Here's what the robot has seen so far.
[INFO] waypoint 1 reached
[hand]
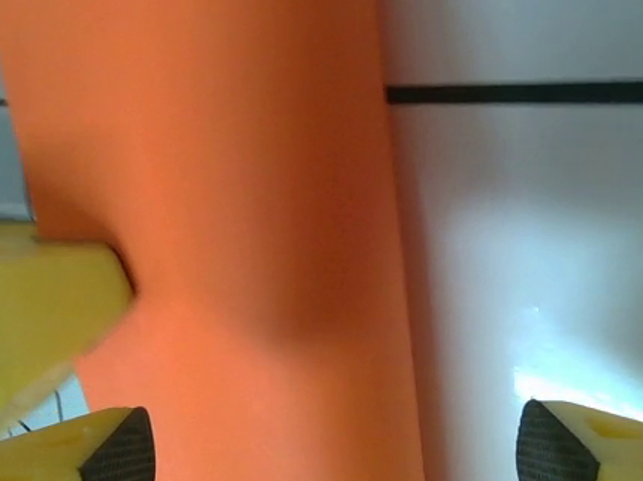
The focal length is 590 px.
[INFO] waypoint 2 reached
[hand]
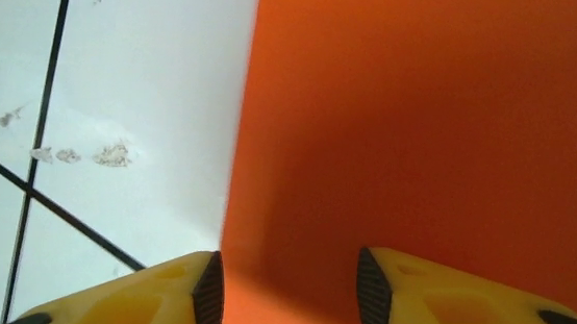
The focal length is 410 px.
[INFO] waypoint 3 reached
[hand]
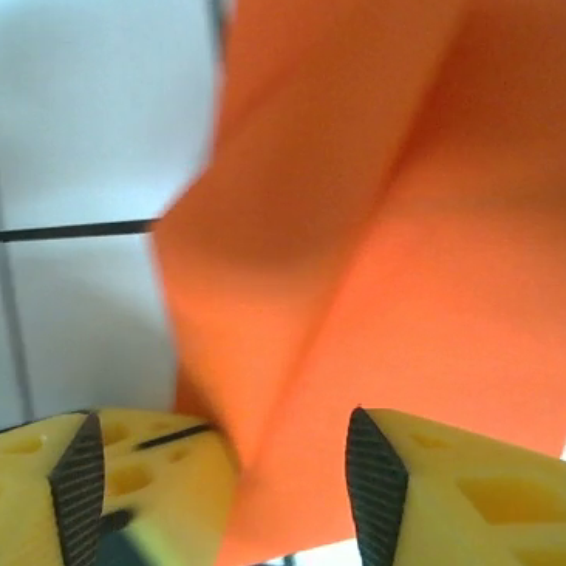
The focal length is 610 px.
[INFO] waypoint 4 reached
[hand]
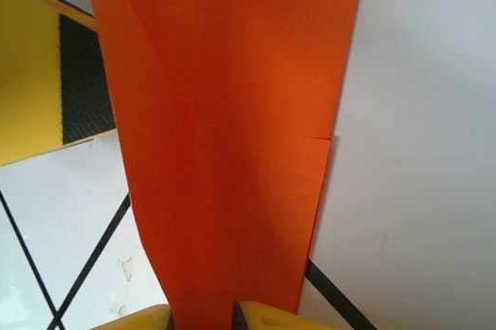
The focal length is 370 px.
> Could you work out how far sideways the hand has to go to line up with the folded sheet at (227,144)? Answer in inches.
Right by 0.2 in
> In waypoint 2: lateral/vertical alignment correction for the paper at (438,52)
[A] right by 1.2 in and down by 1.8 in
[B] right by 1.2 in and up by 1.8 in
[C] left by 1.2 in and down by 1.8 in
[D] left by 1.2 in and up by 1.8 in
B
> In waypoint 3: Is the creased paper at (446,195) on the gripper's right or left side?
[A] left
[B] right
B
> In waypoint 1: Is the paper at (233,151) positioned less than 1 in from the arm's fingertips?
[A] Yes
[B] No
B
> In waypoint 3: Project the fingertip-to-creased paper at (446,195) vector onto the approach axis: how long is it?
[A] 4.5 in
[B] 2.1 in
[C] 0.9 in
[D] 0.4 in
B
